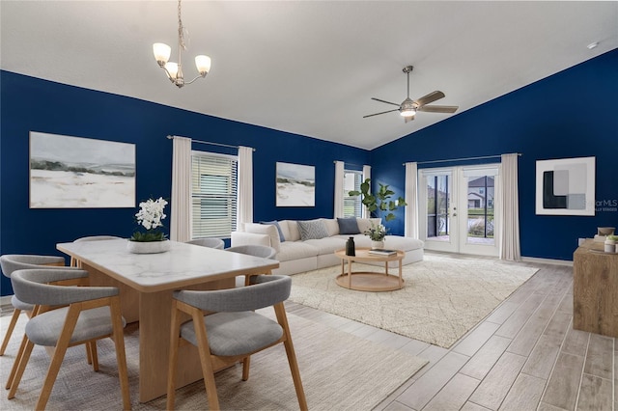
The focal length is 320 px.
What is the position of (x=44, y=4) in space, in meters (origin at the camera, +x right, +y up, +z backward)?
(-2.36, 1.80, -2.82)

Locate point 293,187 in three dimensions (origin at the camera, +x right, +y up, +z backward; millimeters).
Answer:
(-338, 379, -6711)

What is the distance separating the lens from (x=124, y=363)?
176cm

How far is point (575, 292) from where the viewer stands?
9.70ft

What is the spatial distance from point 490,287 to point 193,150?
493 centimetres

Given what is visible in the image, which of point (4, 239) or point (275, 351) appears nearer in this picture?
point (275, 351)

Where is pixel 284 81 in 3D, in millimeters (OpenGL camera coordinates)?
(-367, 1848, -4707)

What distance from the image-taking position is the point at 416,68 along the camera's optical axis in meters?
4.91

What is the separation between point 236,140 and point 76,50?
2.65 metres

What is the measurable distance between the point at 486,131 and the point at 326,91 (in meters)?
3.87

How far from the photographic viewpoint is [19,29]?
3053 mm

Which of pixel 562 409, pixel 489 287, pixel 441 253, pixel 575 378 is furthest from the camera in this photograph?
pixel 441 253

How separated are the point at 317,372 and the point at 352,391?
11.9 inches

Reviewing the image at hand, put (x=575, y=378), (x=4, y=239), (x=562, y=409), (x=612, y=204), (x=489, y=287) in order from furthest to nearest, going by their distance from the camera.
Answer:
(x=612, y=204) > (x=489, y=287) > (x=4, y=239) > (x=575, y=378) > (x=562, y=409)

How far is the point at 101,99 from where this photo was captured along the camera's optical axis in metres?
4.22

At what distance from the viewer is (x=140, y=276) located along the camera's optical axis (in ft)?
5.21

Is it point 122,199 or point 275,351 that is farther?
point 122,199

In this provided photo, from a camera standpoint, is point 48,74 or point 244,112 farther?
point 244,112

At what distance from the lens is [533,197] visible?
20.5 feet

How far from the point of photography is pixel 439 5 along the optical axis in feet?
11.6

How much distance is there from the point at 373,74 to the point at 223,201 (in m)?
3.29

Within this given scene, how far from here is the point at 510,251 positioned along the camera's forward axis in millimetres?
6395

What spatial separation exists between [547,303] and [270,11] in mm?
4503
